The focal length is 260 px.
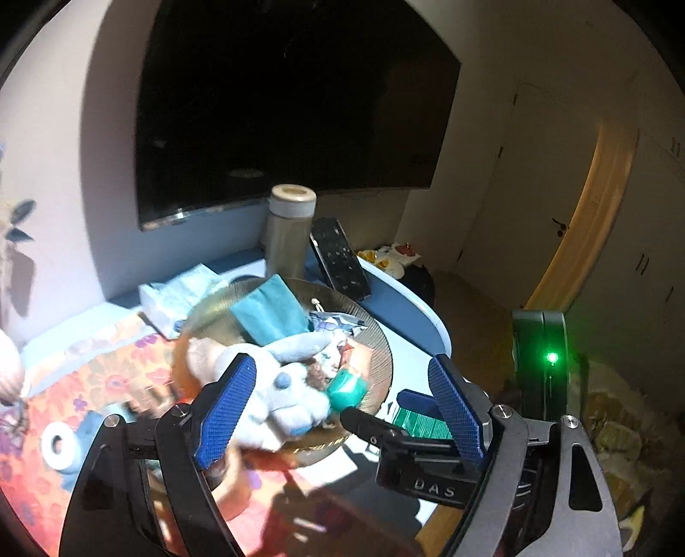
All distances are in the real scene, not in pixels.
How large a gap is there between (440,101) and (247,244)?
76.3 centimetres

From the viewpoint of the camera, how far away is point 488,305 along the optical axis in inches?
86.32

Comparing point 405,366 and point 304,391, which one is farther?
point 405,366

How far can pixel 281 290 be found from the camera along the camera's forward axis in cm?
39.4

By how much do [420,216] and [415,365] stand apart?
1105mm

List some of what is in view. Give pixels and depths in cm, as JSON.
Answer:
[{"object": "thermos", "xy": [289, 232], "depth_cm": 38.2}, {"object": "teal roll", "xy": [347, 390], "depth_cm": 26.0}, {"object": "gold ribbed plate", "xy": [377, 339], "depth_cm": 35.2}, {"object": "teal cloth", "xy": [270, 313], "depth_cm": 38.2}, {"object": "pale blue plush toy", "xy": [287, 386], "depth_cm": 22.4}]

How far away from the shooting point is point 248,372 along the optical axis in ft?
0.357

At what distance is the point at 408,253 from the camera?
118.8 centimetres

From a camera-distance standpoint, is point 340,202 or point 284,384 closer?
point 284,384

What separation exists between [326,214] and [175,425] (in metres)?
0.720

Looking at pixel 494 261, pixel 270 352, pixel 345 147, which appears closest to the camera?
pixel 270 352

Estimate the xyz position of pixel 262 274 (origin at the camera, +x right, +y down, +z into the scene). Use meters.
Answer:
(-0.160, -0.023, 0.528)

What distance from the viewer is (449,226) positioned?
1.816m

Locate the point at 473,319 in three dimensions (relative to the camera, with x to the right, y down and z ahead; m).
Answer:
(1.108, 0.275, 1.965)

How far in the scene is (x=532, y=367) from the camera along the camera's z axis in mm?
93

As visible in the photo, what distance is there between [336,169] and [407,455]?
529mm

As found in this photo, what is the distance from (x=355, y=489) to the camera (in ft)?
0.757

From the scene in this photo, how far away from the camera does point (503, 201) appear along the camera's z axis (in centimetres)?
188.0
